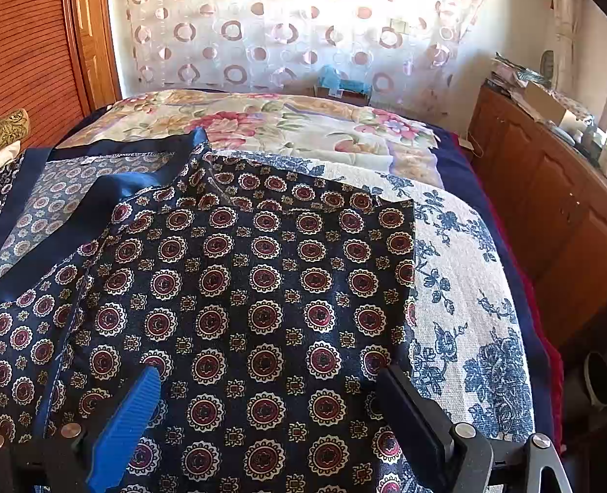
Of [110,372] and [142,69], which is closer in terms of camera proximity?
[110,372]

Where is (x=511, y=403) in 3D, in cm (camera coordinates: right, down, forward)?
(10.2, 6.8, 10.5)

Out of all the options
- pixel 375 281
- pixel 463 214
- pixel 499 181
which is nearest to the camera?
pixel 375 281

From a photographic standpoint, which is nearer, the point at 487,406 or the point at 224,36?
the point at 487,406

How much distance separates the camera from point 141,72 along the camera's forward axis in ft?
5.06

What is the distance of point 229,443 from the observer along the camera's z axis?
86 millimetres

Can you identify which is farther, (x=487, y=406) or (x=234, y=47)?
(x=234, y=47)

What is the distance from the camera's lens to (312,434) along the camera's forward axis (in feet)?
0.30

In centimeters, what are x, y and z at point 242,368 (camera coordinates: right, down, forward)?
(-2.2, 4.5, 10.5)

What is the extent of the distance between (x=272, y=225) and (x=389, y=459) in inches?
4.60

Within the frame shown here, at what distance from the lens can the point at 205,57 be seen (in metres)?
1.51

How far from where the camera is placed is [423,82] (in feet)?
4.98

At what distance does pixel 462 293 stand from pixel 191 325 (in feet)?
0.46

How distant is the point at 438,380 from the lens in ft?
0.38

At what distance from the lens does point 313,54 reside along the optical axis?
149.8cm

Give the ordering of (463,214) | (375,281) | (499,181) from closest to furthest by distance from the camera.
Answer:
(375,281) < (463,214) < (499,181)

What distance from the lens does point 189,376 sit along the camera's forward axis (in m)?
0.10

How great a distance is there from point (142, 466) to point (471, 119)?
2.01m

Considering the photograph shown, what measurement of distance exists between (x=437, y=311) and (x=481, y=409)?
0.06 m

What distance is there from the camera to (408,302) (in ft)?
0.41

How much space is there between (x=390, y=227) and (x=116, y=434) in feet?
0.48

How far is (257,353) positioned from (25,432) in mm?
110

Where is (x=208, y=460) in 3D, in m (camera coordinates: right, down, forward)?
(-0.031, 0.073, 0.081)
